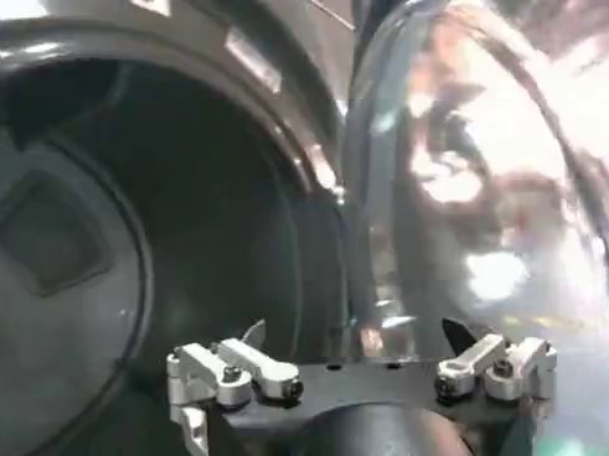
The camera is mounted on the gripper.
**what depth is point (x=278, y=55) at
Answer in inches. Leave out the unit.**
18.2

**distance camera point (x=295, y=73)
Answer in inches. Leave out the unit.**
18.9

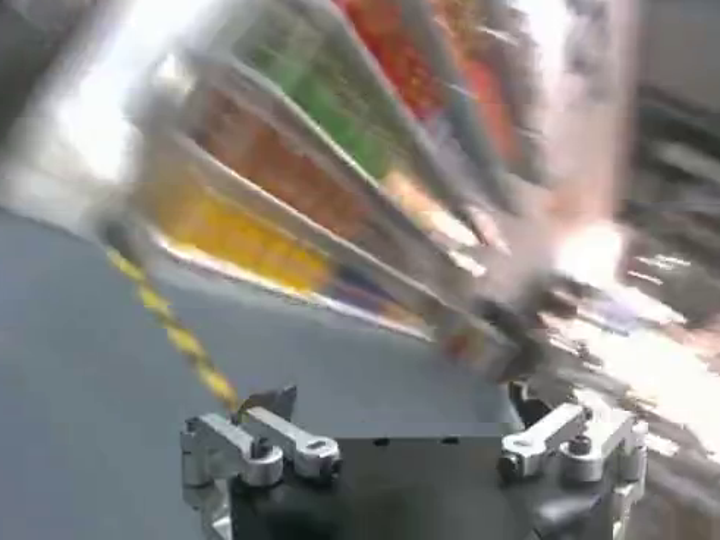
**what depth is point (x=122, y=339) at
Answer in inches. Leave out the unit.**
49.0

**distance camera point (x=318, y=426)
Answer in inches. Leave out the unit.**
60.2

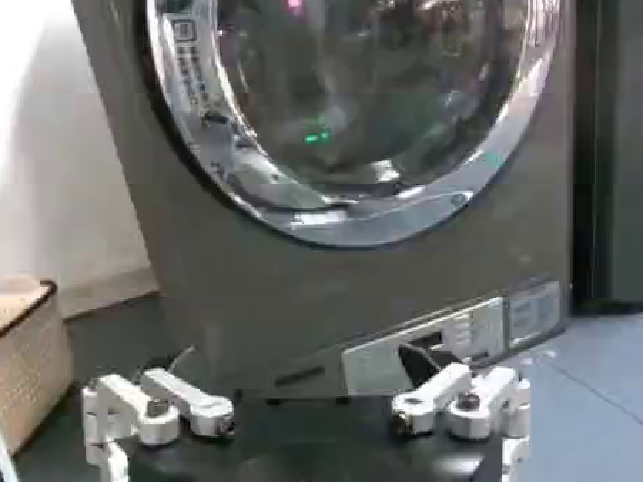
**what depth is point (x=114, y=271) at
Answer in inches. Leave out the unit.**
54.5

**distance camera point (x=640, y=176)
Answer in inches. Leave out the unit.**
32.3

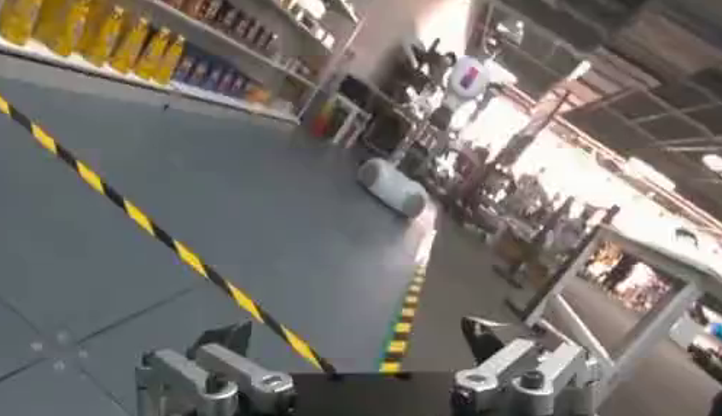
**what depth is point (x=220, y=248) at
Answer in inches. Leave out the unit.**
56.8

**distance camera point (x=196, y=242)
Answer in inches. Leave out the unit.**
54.1

